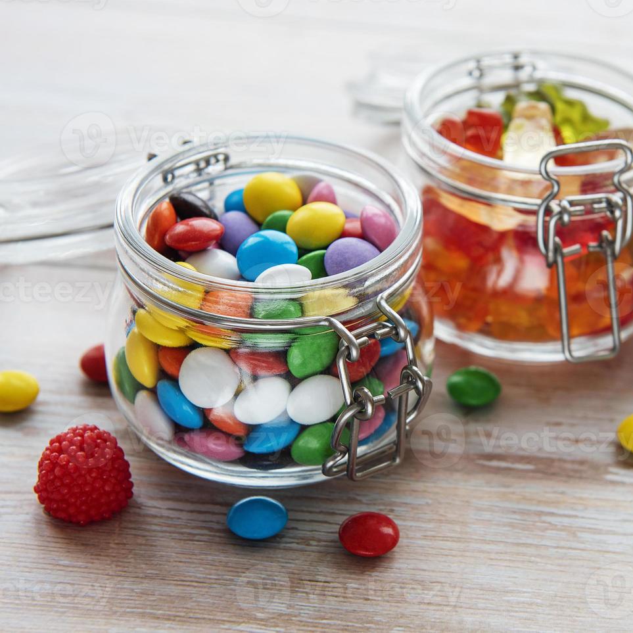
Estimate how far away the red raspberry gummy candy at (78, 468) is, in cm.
57.4
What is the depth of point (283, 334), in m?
0.569
